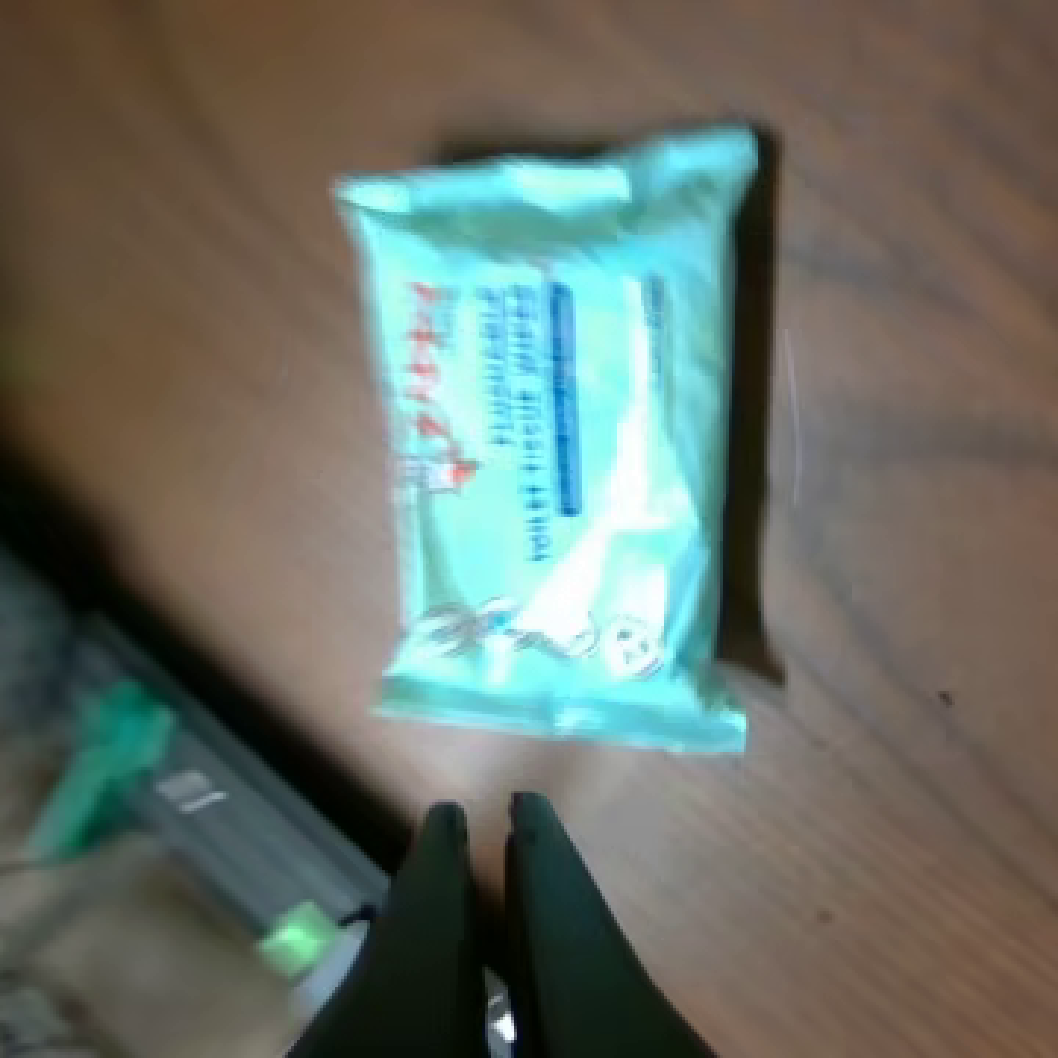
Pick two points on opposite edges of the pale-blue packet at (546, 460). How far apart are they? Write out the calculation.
True size ≈ 12.5 cm
Edges: (546, 160), (546, 736)
Apparent size = 736 − 160 = 576 px
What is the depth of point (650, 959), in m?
0.262
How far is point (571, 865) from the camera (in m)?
0.077
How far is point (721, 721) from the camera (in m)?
0.203
